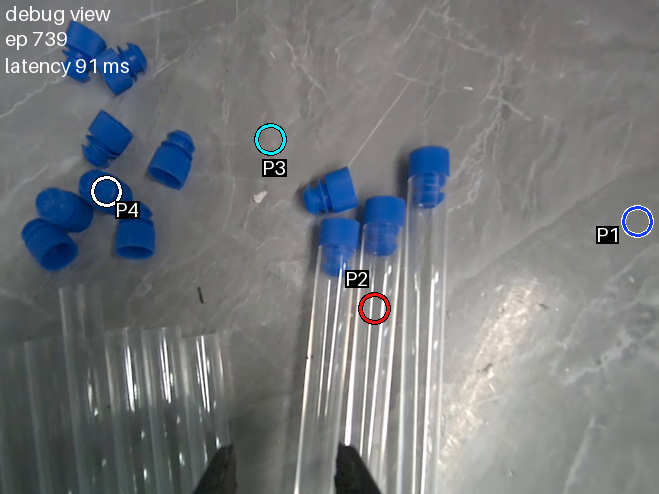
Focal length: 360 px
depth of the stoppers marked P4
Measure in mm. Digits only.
140
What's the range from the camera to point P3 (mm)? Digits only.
160
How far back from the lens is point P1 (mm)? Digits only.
156
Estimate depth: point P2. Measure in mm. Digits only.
148
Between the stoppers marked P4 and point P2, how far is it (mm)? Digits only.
119
